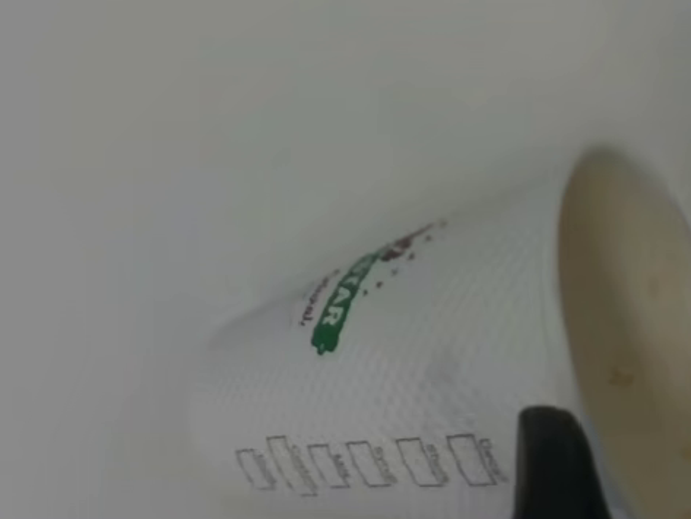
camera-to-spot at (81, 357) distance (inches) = 14
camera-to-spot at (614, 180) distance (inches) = 8
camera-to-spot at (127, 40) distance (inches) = 14
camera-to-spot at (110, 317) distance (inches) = 14
